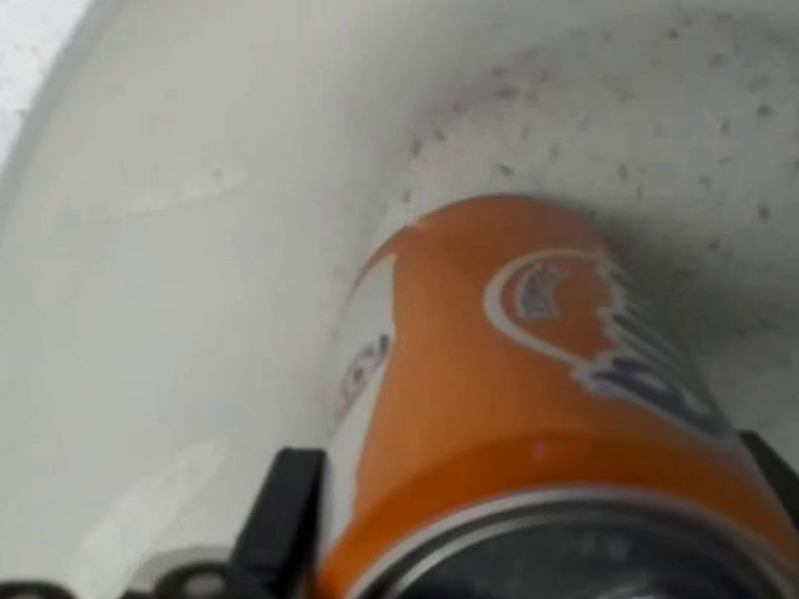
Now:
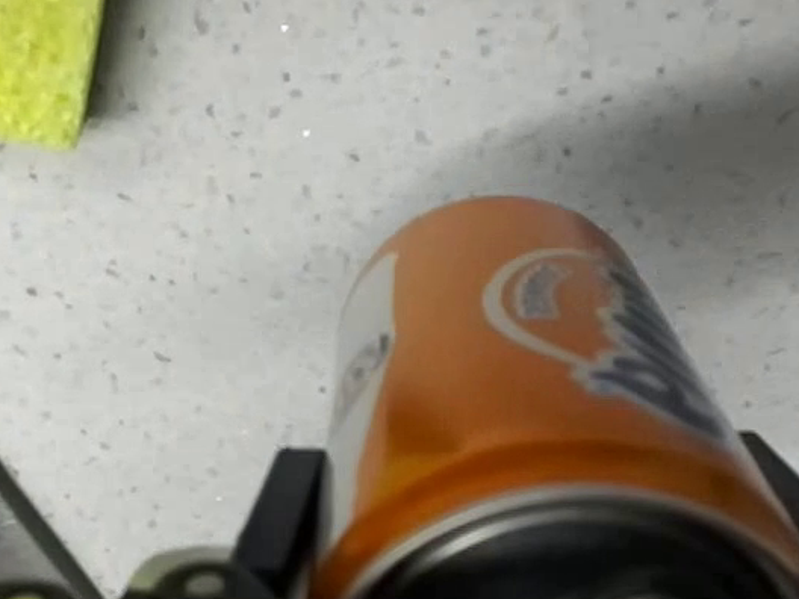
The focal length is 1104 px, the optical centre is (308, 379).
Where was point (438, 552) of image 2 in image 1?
moved
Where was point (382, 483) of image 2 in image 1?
moved
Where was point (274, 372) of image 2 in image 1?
out of view
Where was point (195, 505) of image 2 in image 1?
out of view
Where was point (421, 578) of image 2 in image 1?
moved
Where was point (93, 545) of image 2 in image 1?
out of view
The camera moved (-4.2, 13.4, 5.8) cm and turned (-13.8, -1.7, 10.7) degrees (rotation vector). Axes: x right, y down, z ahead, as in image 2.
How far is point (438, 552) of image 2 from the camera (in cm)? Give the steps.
In image 1: it moved, so can't triangulate
Depth ≈ 12.2 cm
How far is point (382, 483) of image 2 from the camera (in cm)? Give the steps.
In image 1: it moved, so can't triangulate
Depth ≈ 13.1 cm
